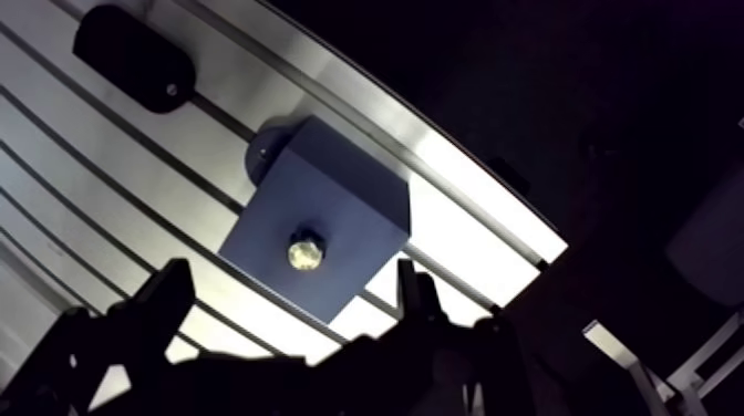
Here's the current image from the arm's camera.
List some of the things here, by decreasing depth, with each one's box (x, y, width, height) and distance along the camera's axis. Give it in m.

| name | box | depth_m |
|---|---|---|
| metal frame | [583, 312, 161, 104] | 1.628 |
| black plastic part | [245, 127, 47, 60] | 0.254 |
| black plastic part | [73, 6, 123, 107] | 0.235 |
| gold metal knob | [288, 230, 36, 41] | 0.202 |
| blue box | [219, 117, 192, 206] | 0.197 |

